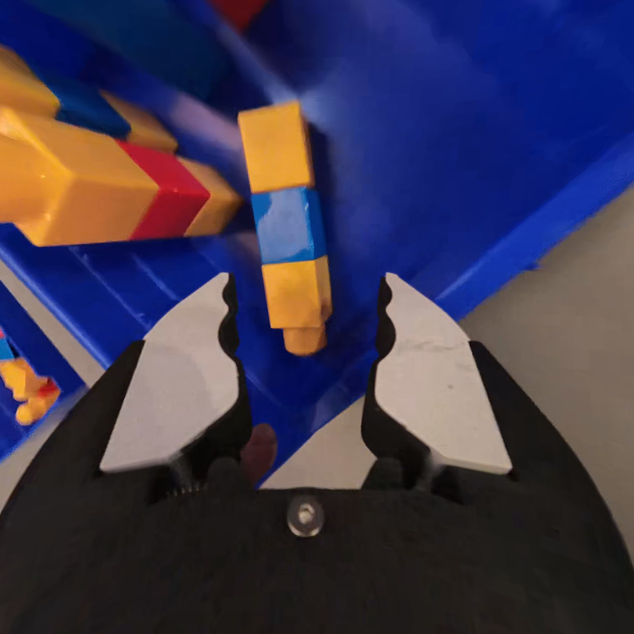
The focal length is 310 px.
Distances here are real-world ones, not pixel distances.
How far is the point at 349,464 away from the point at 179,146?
0.825ft

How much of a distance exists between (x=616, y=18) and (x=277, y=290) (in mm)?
157

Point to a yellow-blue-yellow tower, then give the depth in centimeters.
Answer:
(289, 227), 15.9 centimeters

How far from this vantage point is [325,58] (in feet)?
0.535

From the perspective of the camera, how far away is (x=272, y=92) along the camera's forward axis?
174mm

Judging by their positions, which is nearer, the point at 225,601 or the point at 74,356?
the point at 225,601

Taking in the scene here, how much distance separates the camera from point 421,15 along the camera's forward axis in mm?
147

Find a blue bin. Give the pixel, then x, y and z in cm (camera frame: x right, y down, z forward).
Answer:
[458, 92], at (7.1, -11.4, 15.2)

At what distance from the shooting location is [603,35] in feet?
0.317

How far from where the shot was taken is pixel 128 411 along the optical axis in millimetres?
69

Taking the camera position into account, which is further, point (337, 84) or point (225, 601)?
point (337, 84)

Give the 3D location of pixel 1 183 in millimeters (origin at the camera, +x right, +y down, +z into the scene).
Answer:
(-88, -37, 81)

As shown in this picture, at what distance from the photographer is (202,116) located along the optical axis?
187 millimetres

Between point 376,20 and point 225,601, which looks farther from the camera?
point 376,20

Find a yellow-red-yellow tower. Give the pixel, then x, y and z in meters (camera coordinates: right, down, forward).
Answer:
[100, 191], at (-0.075, -0.044, 0.102)

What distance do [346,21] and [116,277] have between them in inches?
7.11

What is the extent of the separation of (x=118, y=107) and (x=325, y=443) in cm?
25.1

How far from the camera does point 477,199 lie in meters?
0.164

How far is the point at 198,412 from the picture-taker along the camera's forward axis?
0.228ft

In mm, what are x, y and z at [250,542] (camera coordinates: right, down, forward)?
(-10, 33, 47)
